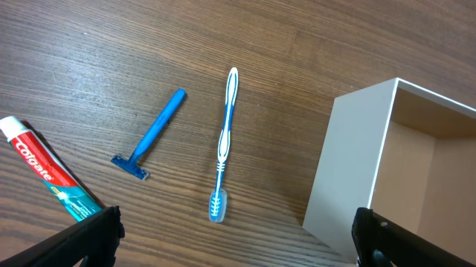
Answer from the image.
TCP approach distance the blue razor seen at (128, 164) (cm) ... 15.2
the toothbrush seen at (217, 205) depth along approach from the fingertips (cm) ... 14.0
the toothpaste tube seen at (78, 202) along-axis offset from fingertips (cm) ... 12.3
the blue razor seen at (128, 164) left-right relation to gripper ... left
